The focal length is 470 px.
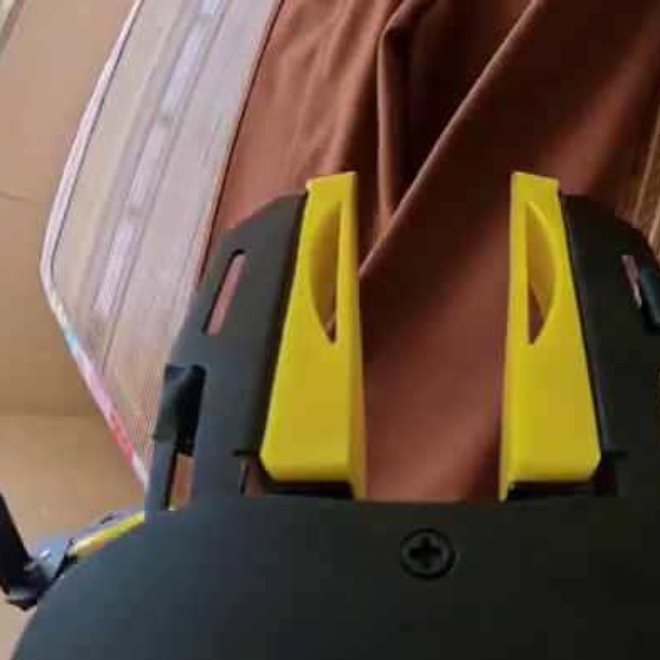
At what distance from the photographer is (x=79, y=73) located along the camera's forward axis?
4.101ft

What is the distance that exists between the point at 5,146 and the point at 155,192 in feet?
3.283

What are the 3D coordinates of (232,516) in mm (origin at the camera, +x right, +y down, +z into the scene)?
(-13, 24, 59)

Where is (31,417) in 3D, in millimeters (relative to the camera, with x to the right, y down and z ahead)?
(-1033, 358, 1515)

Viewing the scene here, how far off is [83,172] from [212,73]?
573mm

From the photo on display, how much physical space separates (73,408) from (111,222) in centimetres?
114.1

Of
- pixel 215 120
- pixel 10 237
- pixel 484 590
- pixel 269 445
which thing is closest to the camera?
pixel 484 590

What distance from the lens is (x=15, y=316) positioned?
1484 mm

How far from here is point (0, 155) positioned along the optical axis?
1.260 m

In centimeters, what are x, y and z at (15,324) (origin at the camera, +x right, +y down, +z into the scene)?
(-109.1, 5.1, 149.5)

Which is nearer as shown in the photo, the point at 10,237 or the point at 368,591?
the point at 368,591

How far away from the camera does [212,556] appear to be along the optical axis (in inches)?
2.23

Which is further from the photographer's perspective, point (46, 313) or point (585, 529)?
point (46, 313)

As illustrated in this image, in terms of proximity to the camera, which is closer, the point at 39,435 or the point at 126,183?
the point at 126,183

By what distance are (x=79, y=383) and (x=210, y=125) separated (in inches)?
55.33

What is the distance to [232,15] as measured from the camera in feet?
1.942

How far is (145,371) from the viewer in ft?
2.206

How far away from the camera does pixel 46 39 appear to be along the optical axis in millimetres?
1162

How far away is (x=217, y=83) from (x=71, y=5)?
1070mm

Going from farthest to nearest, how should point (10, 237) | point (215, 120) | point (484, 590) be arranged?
point (10, 237), point (215, 120), point (484, 590)

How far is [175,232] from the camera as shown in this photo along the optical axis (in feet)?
2.086

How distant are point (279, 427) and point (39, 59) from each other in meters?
1.650

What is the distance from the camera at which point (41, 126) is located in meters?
1.276
